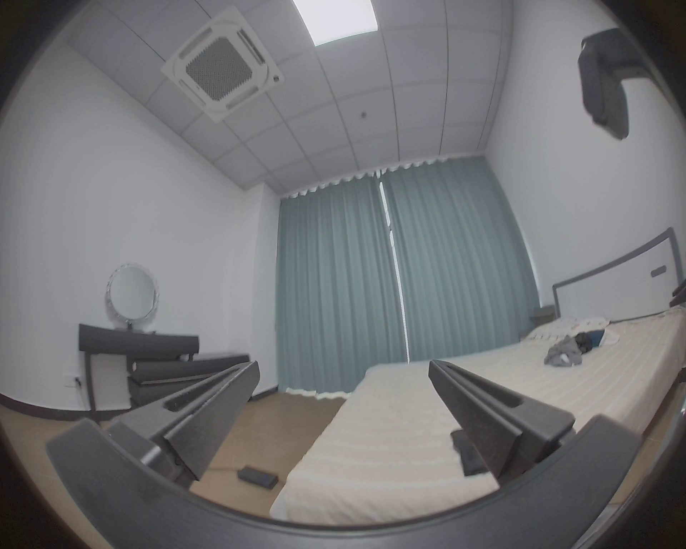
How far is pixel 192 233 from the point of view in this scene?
67.92 inches

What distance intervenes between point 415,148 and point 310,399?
346.7 centimetres

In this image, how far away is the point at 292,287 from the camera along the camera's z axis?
96.37 inches

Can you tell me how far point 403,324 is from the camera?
1.93 meters

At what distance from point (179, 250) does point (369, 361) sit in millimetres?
2395

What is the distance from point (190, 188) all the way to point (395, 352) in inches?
119.60

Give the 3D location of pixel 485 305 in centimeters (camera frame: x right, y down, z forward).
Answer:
(157.1, 33.9, 171.3)

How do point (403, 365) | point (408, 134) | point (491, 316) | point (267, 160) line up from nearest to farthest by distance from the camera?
point (403, 365) < point (491, 316) < point (408, 134) < point (267, 160)

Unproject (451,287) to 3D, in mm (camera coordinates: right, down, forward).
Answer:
(1206, 147, 1870)

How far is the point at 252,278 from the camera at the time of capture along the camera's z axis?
2.12m

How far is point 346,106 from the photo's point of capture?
154.2 centimetres

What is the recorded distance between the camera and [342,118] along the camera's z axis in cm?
168.1

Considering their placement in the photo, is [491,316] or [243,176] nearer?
[491,316]

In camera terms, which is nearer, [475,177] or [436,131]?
[436,131]

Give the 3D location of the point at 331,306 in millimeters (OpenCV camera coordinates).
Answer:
(-131, 388, 2232)

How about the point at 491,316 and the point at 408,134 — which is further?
the point at 408,134

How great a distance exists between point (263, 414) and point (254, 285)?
1433 mm

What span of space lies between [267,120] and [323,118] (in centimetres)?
61.8

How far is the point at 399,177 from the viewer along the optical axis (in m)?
2.40

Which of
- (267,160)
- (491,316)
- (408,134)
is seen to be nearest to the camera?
(491,316)

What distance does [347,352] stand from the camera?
204.0cm

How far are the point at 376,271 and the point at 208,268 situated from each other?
2007 millimetres

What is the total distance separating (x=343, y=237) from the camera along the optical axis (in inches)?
94.99
